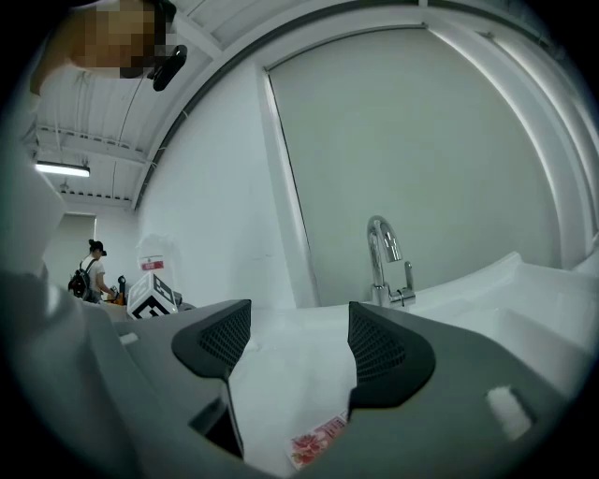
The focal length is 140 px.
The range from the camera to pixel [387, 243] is 18.5 centimetres.
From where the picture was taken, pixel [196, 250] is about 70.7 centimetres away.
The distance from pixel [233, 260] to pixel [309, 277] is 32.5 centimetres.
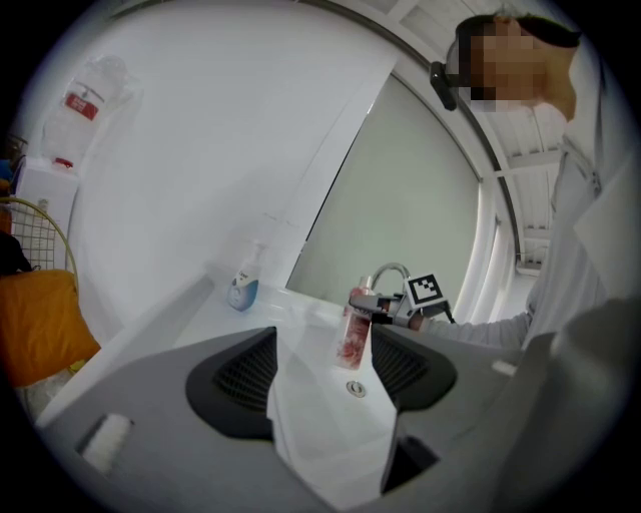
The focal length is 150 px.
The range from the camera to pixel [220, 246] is 38.9 centimetres.
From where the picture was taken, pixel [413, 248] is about 83.6 centimetres away.
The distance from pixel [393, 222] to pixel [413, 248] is 22.9 centimetres.
